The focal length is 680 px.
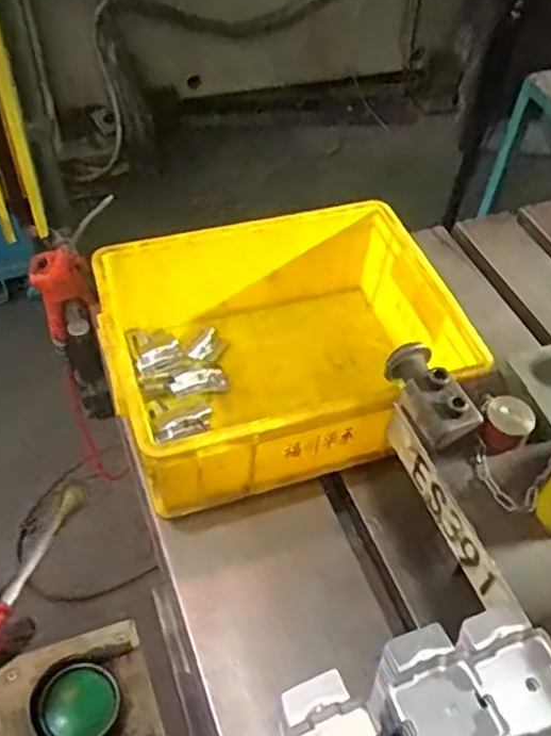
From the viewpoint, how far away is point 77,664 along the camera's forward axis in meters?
0.659

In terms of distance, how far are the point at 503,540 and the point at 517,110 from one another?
4.176 ft

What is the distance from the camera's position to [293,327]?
821mm

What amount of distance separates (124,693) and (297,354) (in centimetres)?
39.6

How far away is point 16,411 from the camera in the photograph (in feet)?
5.546

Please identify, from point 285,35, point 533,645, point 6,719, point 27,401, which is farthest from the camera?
point 285,35

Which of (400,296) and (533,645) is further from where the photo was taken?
(400,296)

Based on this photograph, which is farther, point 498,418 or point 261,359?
point 261,359

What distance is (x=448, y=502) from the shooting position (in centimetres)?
55.2

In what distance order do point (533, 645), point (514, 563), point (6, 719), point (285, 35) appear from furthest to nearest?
point (285, 35)
point (6, 719)
point (514, 563)
point (533, 645)

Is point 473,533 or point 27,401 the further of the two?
point 27,401

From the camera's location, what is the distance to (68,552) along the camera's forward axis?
1.649 m

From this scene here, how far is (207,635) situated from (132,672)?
5.76 inches

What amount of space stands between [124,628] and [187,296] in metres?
0.363

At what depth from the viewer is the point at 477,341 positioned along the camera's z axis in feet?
2.210

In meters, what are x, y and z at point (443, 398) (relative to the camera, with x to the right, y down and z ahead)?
(0.138, 0.025, 0.557)

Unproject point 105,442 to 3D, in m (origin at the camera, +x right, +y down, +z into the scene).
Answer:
(-0.425, 0.186, 1.713)

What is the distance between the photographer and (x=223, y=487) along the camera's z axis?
0.663 metres

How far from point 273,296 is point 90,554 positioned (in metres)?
1.083

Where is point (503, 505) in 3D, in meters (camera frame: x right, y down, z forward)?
(0.183, 0.110, 0.545)

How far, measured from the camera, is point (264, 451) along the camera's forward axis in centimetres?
64.7

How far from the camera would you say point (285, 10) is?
8.475 feet

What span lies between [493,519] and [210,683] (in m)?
0.277
